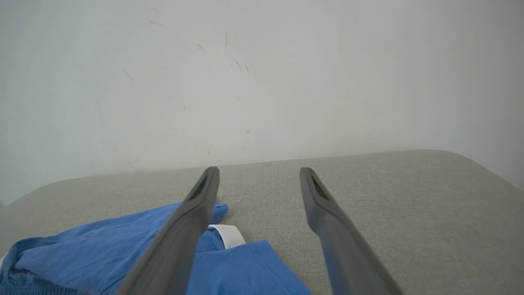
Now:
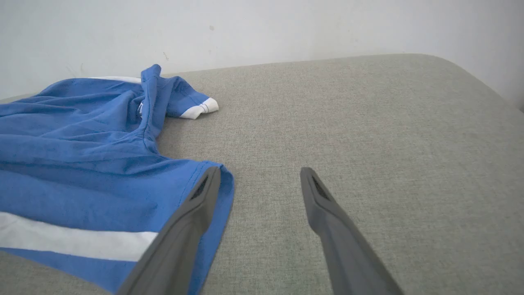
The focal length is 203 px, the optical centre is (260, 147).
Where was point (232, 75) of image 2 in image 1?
[264, 170]
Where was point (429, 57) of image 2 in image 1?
[439, 150]
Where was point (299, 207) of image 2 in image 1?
out of view
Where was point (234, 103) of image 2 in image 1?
[269, 199]
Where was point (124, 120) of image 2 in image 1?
hidden
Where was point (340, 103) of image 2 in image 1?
[363, 200]
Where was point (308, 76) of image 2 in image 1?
[331, 173]
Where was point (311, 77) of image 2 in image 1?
[333, 173]
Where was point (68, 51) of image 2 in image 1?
[130, 145]
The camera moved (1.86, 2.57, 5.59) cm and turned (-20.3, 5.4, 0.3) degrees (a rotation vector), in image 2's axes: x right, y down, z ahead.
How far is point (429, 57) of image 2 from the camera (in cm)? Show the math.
Match in image 1: (439, 150)
Lens distortion: too large to triangulate
Depth ≈ 37.5 cm
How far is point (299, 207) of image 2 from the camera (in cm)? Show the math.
Match in image 1: out of view, so can't triangulate
Depth ≈ 16.9 cm
